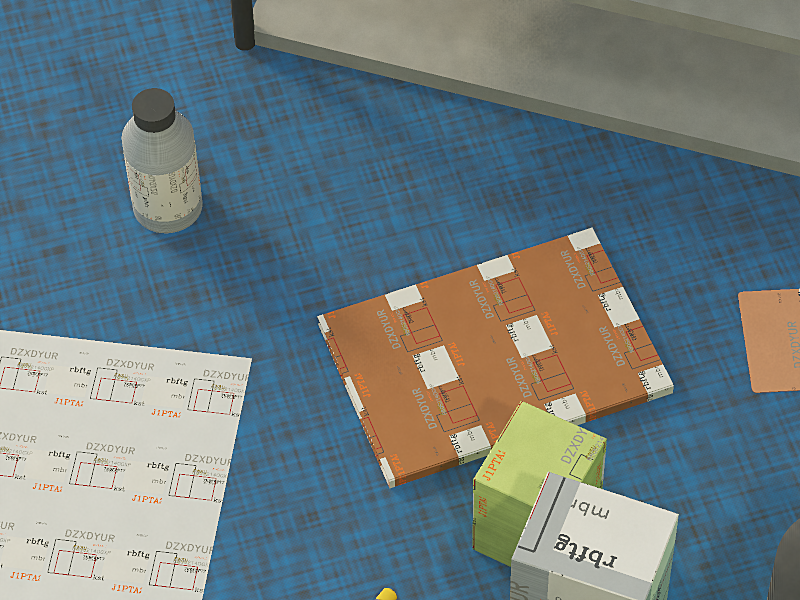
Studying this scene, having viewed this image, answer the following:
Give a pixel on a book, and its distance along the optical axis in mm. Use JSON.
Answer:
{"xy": [491, 354], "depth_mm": 1937}

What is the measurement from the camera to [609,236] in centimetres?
200.5

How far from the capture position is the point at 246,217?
6.628 ft

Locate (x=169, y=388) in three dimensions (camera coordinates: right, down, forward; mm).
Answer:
(-164, 63, 1937)

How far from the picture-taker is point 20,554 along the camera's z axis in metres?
1.864

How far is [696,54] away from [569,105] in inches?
4.30

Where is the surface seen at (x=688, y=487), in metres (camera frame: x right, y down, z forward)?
(0.199, 0.129, 1.885)

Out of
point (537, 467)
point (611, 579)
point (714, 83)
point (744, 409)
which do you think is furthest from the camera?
point (714, 83)

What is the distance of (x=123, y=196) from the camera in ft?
6.670

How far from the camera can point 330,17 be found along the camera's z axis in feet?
6.905

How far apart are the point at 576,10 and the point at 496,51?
74mm

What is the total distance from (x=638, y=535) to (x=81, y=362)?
0.471m

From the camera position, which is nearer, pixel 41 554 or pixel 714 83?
pixel 41 554

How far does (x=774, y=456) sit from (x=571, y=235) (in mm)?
227

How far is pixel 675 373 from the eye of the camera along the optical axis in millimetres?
1938

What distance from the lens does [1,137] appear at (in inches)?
81.33

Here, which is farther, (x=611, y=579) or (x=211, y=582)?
(x=211, y=582)

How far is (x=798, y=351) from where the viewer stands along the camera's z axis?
6.383 ft
